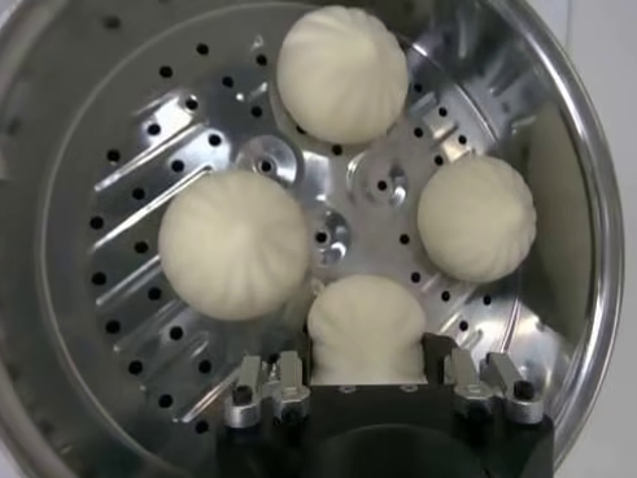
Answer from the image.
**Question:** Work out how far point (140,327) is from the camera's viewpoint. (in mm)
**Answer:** 223 millimeters

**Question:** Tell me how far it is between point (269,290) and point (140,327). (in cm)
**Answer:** 7.2 centimeters

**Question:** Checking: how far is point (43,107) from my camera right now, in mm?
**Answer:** 196 millimeters

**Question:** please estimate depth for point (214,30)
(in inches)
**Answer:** 9.9 inches

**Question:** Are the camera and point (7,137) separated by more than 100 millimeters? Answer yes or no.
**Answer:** Yes

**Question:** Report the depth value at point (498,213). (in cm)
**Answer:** 23.0 centimeters

